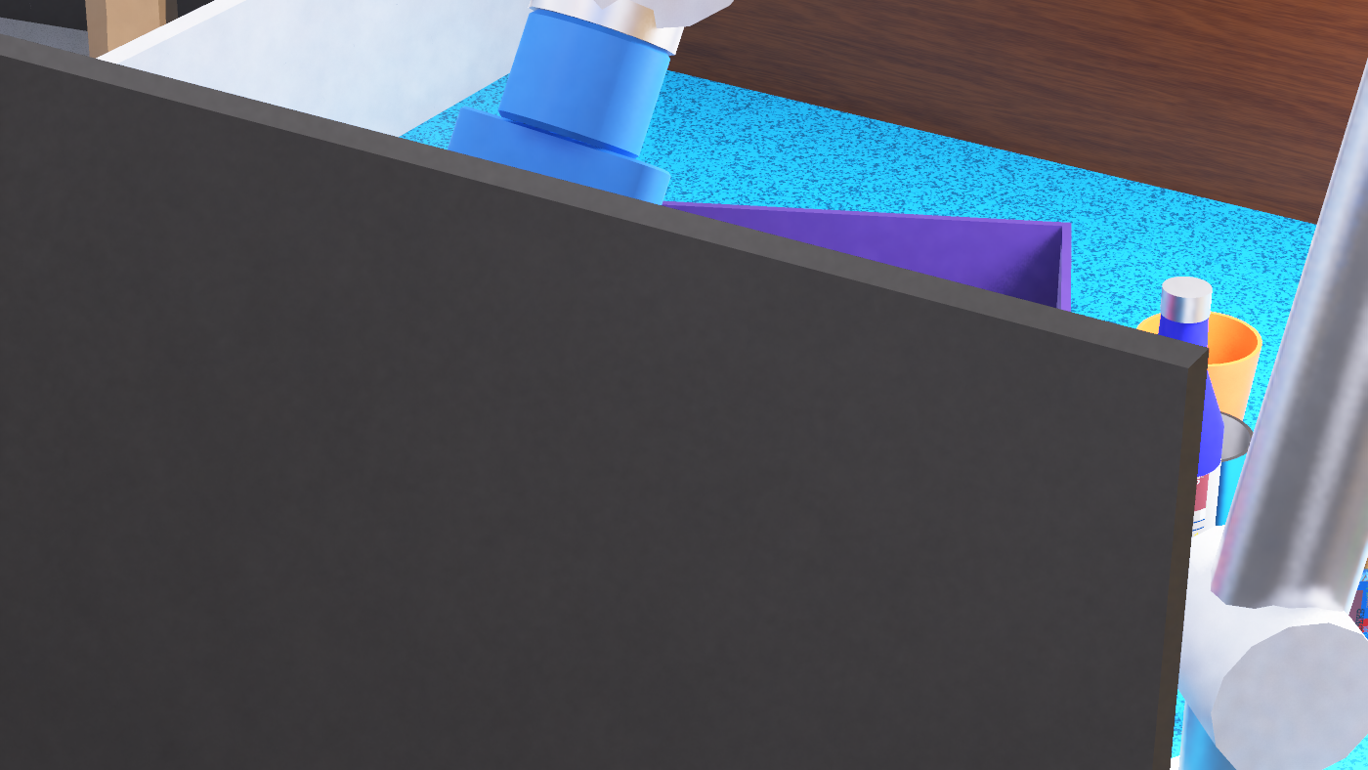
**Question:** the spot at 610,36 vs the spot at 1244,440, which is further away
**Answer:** the spot at 1244,440

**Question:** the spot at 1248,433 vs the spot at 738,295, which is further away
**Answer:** the spot at 1248,433

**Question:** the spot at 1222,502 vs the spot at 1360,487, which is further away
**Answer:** the spot at 1222,502

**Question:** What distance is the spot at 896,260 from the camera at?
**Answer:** about 8.1 feet

